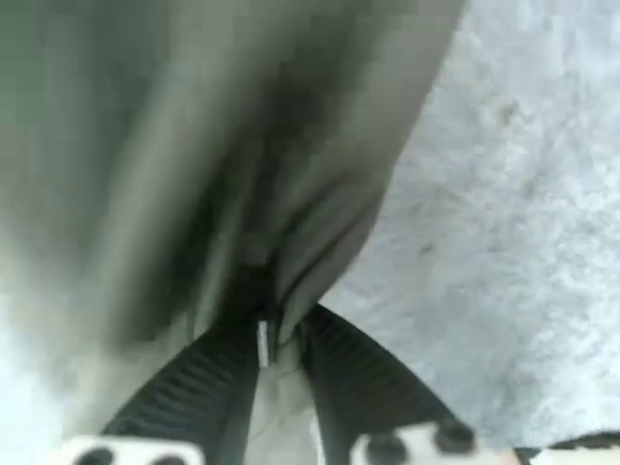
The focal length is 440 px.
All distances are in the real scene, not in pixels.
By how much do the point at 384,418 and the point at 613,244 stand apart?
114mm

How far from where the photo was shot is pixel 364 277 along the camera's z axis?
0.496ft

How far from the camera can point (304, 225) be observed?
0.13 meters

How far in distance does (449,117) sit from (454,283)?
59mm

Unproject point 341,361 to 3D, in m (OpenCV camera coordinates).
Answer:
(0.008, 0.031, 0.106)

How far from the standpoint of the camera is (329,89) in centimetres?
11.6

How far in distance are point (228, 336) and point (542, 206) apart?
106 millimetres

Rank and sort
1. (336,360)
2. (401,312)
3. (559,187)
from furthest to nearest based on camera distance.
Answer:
(401,312), (559,187), (336,360)

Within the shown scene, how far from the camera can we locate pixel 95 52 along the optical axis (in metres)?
0.11

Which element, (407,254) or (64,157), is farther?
(407,254)

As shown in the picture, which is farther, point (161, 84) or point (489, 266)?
point (489, 266)

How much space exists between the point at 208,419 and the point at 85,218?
74mm

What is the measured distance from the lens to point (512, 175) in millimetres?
136

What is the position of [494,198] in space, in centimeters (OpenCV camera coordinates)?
(5.9, -1.1, 13.9)

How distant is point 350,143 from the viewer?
12.2 cm

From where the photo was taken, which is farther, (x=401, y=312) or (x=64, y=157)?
(x=401, y=312)

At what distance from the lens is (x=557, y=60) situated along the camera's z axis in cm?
12.0

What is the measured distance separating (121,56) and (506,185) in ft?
0.38

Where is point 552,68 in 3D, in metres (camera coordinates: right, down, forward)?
(0.067, -0.045, 0.121)

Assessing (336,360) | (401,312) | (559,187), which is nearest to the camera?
(336,360)

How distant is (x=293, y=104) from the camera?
4.62 inches

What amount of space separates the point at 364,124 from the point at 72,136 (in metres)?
0.08

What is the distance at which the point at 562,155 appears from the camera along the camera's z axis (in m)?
0.13
